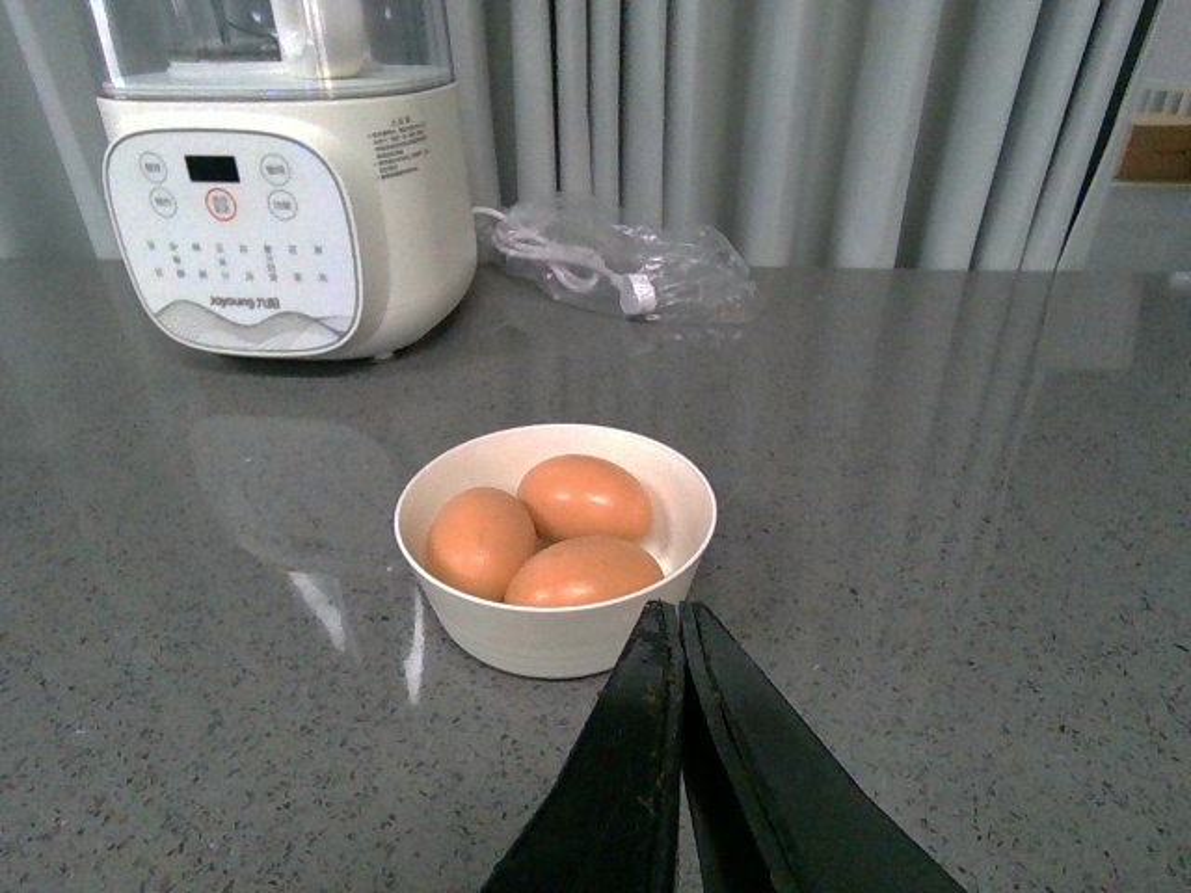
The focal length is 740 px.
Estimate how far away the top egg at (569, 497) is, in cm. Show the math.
Physical span ≈ 5.3 cm
Edge pixels: (518, 497), (648, 497)
Apparent span = 648 - 518 = 130 px
Depth = focal length × physical span / apparent span = 740 × 5.3 / 130 = 30.2 cm
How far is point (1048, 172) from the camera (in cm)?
65.4
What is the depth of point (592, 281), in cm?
59.4
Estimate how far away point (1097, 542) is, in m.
0.33
